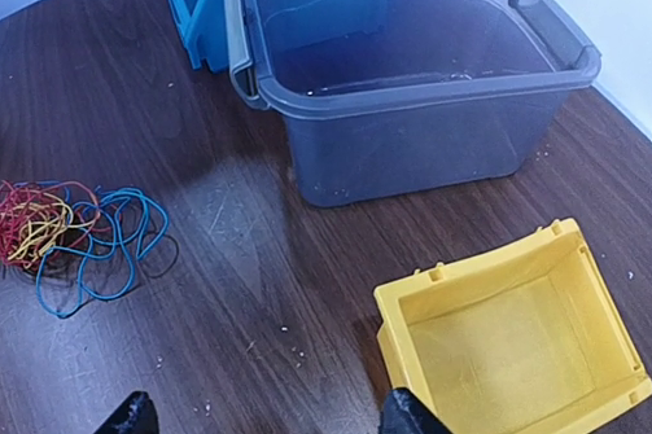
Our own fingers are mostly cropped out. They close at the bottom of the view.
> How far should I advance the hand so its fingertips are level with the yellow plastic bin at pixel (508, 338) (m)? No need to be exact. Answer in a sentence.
Along the gripper's pointing direction, the yellow plastic bin at pixel (508, 338) lies ahead of the fingertips by 0.13 m.
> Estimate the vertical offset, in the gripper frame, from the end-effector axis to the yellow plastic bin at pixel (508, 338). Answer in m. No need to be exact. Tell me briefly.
Move 0.12 m down.
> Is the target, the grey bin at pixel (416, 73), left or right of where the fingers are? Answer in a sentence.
Horizontally, the grey bin at pixel (416, 73) is offset from the gripper to the right.
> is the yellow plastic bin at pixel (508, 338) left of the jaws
no
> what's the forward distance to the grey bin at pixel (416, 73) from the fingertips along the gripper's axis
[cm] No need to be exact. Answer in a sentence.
Measured along the approach axis, the fingertips are short of the grey bin at pixel (416, 73) by 36 cm.
